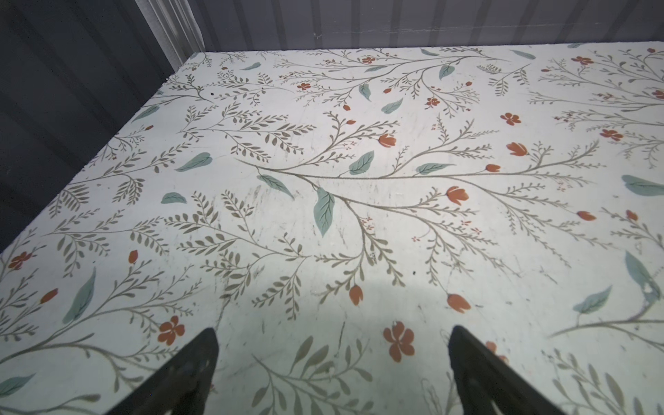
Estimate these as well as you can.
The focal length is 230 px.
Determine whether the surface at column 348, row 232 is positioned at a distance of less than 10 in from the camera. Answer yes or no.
yes
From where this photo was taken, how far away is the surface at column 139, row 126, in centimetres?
25.2 cm, roughly.
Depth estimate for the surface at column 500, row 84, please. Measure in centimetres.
Maybe 24.7 cm.
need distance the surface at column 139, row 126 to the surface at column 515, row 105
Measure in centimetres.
Roughly 38.6 cm in a straight line.
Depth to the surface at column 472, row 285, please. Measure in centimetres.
That's 13.6 cm.
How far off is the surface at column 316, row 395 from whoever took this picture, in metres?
0.113 m, roughly.
